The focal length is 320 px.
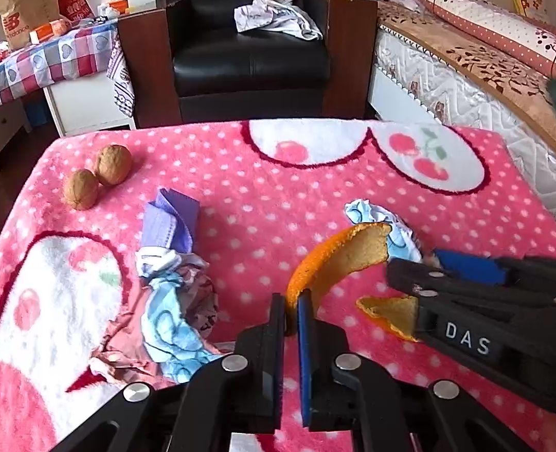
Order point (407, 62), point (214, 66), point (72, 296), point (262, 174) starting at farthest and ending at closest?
point (214, 66) > point (407, 62) > point (262, 174) > point (72, 296)

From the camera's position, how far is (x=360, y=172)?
0.861 ft

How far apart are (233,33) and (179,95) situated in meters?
0.35

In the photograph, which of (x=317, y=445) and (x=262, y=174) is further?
(x=262, y=174)

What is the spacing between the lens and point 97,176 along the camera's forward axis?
242mm

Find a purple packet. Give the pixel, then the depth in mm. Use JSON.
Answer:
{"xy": [169, 223], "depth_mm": 179}

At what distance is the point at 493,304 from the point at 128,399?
11.1 cm

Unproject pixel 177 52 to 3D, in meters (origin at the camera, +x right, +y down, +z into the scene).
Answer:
(-0.357, -0.605, 0.952)

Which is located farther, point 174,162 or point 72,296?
point 174,162

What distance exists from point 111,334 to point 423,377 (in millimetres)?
162

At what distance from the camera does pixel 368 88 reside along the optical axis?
3.851ft

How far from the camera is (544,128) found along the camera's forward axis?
39.8 centimetres

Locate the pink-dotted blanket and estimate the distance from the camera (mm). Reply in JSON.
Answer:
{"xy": [392, 198], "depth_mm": 241}

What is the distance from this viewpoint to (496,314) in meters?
0.08

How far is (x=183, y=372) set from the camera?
0.381 ft

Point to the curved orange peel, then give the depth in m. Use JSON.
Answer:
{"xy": [342, 259], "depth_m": 0.133}

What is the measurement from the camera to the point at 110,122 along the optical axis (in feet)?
3.61

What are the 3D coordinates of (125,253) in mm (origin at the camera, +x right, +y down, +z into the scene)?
(-108, 19, 205)

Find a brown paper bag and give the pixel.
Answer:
(24, 11)

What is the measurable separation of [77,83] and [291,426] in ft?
4.28

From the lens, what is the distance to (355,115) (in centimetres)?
118.8
